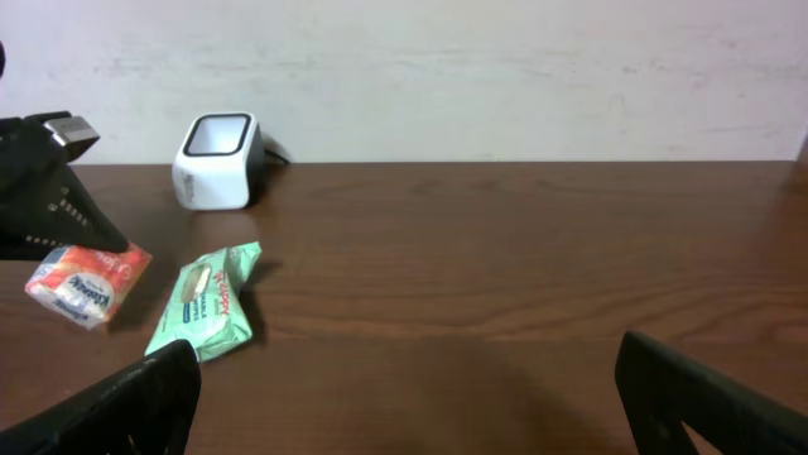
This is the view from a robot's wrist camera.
Question: What's the depth of the orange pack in this frame? [millimeters]
Answer: 296

Question: Measure how far the teal packet is from the gripper's fingertips. [millimeters]
Answer: 244

Question: Say whether the arm needs to shift left or right to align with the orange pack.
Answer: left

